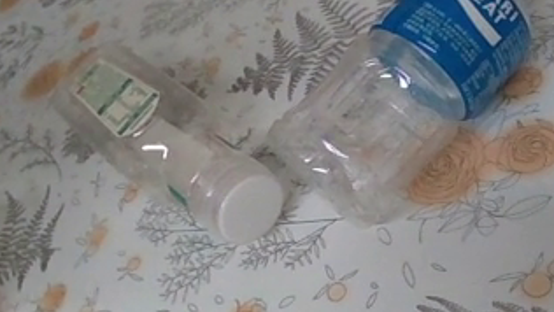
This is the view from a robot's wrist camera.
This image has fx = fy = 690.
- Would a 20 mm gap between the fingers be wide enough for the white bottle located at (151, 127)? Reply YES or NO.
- NO
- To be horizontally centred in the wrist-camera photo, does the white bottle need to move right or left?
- right
